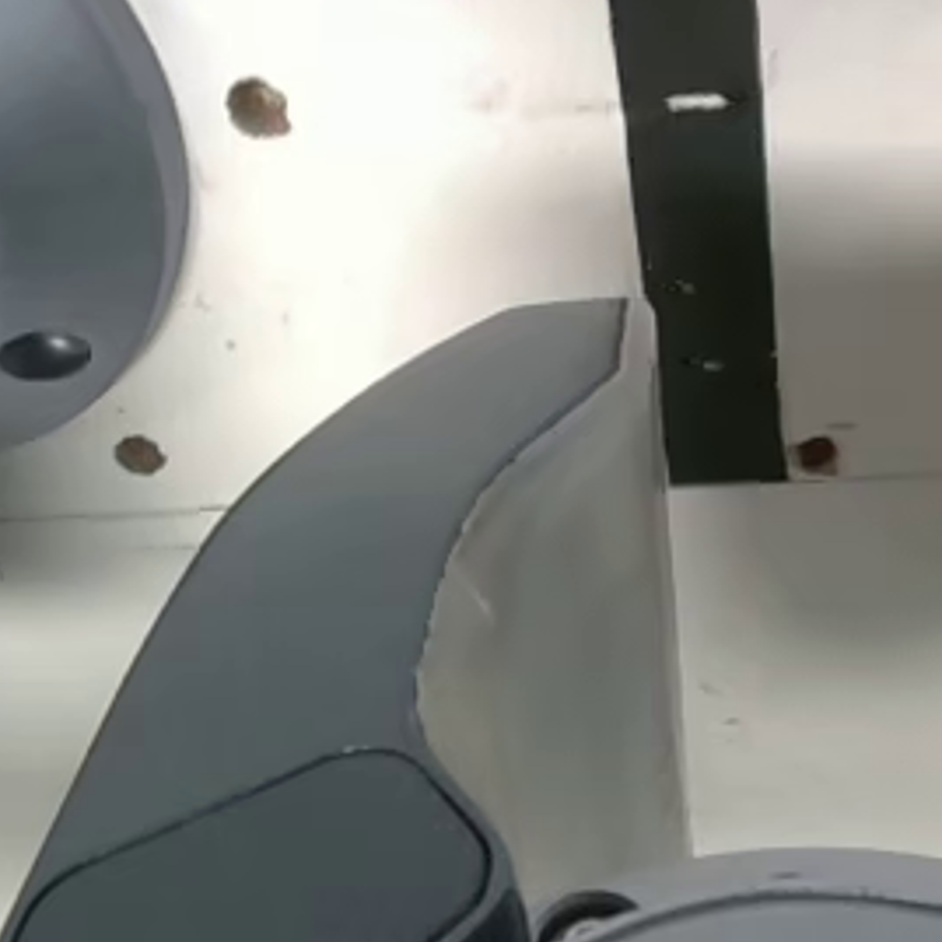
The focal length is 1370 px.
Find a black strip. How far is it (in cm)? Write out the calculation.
Position in the image: (684, 57)
Endpoints: (613, 45), (756, 31)
Size in the image = sqrt((756 - 613)**2 + (45 - 31)**2) = 144 px
Actual size ~ 2.0 cm
Distance = focal length * actual size / size in the image = 1370 * 2.0 / 144 = 19.0 cm
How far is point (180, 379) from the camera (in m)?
0.224
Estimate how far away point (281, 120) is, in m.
0.197
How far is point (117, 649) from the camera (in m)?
0.262
